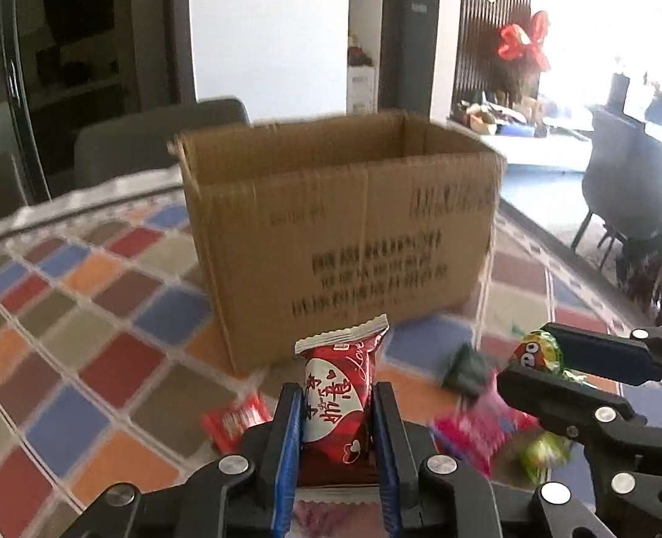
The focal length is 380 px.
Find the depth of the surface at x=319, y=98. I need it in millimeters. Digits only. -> 1401
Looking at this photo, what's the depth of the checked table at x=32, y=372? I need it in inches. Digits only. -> 10.3
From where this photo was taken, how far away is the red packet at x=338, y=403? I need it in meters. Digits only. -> 0.104
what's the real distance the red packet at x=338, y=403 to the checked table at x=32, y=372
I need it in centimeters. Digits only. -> 32.5
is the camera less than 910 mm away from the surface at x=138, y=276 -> yes
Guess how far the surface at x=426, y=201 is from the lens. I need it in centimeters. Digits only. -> 24.6
